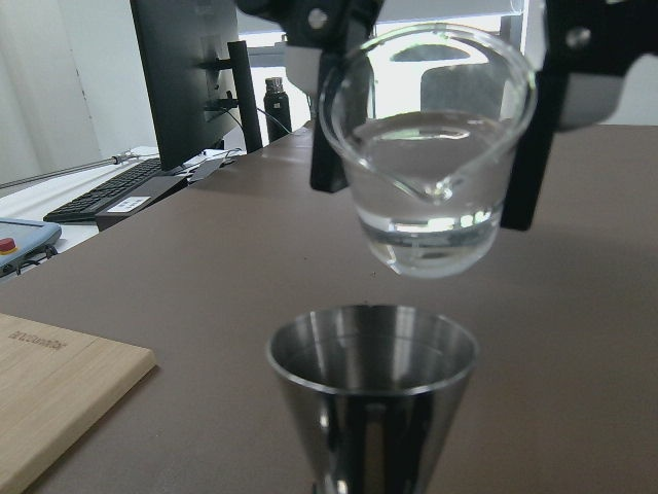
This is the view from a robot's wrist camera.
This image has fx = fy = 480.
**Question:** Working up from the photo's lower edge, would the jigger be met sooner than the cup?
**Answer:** yes

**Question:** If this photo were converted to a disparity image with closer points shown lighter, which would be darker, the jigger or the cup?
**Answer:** the jigger

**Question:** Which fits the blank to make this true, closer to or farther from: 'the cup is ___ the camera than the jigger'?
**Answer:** closer to

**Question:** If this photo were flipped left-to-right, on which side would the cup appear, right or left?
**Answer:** left

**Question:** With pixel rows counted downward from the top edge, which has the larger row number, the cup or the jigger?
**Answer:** the jigger

